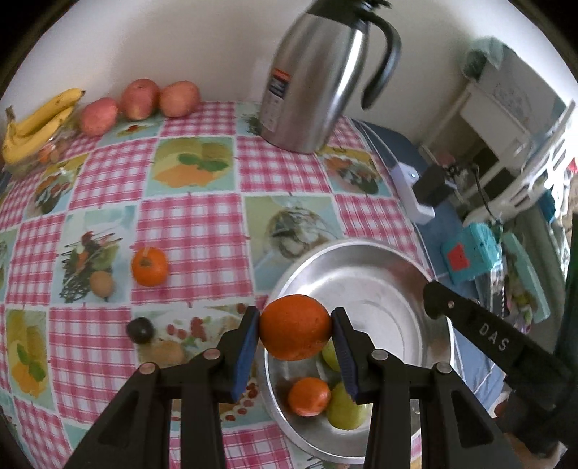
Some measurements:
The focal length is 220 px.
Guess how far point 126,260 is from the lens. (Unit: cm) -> The camera is 17.9 centimetres from point 126,260.
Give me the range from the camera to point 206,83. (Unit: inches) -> Looks like 11.7 inches.
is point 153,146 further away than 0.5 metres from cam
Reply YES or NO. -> NO
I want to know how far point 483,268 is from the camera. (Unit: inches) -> I'd estimate 9.5 inches.
